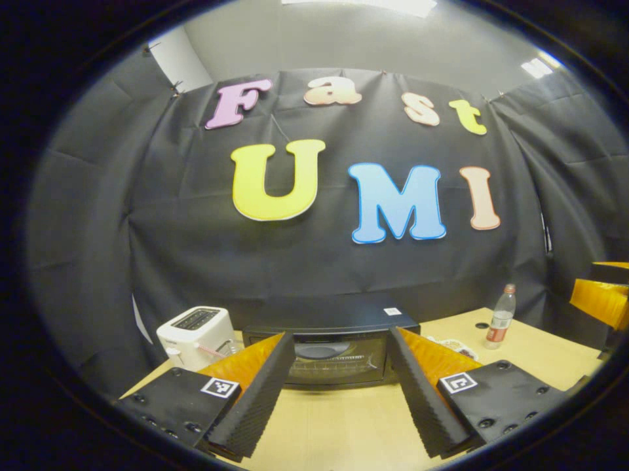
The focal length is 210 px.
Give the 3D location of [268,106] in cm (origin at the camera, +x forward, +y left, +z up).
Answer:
(75.8, 22.4, 65.4)

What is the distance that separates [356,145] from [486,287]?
87.6cm

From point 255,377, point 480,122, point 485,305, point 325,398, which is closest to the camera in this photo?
point 255,377

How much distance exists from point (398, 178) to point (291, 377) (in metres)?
0.791

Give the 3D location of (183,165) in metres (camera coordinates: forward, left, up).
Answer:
(0.716, 0.566, 0.338)

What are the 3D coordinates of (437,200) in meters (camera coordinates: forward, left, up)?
(0.695, -0.468, 0.157)

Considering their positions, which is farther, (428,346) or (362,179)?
(362,179)

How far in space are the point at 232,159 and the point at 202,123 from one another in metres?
0.343

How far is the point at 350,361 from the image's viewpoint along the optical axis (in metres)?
0.351

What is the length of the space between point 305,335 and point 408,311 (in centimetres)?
49.5

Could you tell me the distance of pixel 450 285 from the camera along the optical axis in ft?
2.165

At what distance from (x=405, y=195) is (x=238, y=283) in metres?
0.701

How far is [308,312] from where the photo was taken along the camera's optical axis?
453 millimetres

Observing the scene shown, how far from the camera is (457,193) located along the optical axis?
692 mm

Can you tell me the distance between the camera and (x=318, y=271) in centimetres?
69.6

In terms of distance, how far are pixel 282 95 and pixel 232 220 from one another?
694 millimetres

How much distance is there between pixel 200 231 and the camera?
26.99 inches

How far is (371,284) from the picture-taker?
68.4cm

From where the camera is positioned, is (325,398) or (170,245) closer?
(325,398)

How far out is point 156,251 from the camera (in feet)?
2.196

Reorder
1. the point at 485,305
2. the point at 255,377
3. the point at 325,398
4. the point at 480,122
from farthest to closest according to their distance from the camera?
the point at 480,122 → the point at 485,305 → the point at 325,398 → the point at 255,377

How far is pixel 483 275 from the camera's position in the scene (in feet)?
2.144

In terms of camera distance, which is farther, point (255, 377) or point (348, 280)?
point (348, 280)
